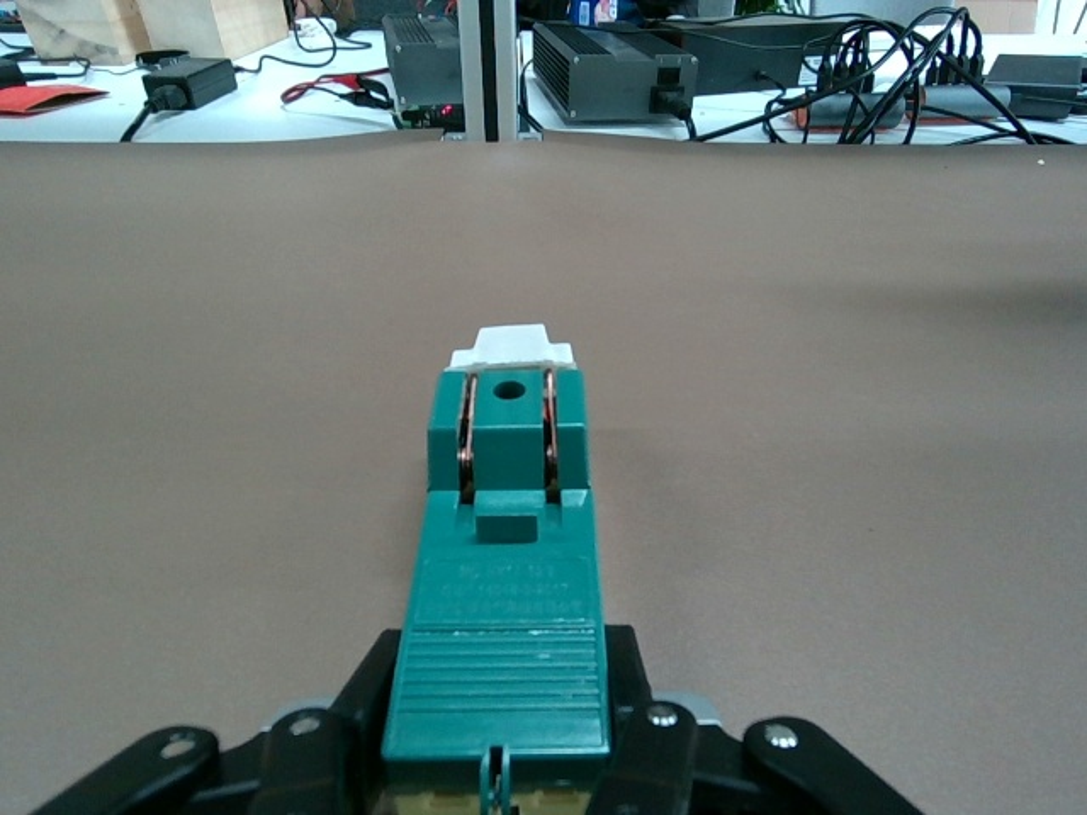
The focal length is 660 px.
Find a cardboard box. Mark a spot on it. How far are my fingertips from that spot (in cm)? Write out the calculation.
Where the fingertips would meet: pixel (507, 663), depth ≈ 16.4 cm
Cardboard box: pixel (231, 29), depth ≈ 83.8 cm
Forward = object depth - fingertip depth = 83.8 - 16.4 = 67.4 cm
Right of the fingertips ≈ -39.7 cm
Down from the fingertips ≈ -55.7 cm
Total distance = sqrt(forward^2 + right^2 + down^2) = sqrt(67.4^2 + (-39.7)^2 + (-55.7)^2) = 96.0 cm
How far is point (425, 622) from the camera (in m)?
0.135
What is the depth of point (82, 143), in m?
0.530
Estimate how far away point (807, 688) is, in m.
0.160
